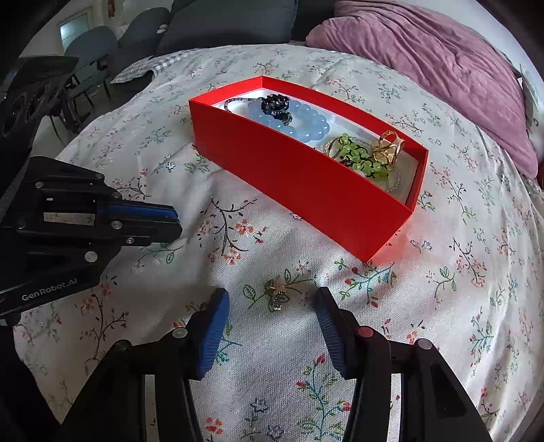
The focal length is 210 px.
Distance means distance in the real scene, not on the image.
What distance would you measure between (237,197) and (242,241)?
37mm

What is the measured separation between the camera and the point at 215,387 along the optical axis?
91mm

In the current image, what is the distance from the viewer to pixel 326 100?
6.04 inches

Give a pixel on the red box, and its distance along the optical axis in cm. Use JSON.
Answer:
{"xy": [306, 190], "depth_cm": 12.4}

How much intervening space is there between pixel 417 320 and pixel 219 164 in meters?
0.193

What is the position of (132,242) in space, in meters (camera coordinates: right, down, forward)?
(-0.084, 0.002, 0.105)

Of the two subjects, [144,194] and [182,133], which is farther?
[182,133]

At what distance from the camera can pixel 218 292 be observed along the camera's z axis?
11.0 cm

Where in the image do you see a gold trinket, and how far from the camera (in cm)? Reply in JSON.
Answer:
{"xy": [274, 295], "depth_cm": 11.9}

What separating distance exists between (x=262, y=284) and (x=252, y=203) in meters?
0.059

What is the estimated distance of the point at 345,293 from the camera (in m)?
0.119

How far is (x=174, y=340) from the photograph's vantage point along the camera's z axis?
6.9 cm

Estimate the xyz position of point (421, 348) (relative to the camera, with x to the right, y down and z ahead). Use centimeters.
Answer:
(5.9, 4.4, 6.0)

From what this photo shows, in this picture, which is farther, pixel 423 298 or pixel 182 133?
pixel 182 133

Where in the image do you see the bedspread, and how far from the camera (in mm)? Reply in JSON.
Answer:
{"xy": [442, 306], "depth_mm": 107}

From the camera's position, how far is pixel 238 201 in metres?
0.148

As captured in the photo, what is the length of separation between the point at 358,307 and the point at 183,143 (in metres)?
0.208

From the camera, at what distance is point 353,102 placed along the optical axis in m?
0.238

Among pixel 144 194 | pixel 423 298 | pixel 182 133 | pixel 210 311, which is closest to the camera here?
pixel 210 311

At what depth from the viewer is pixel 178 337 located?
7.1cm
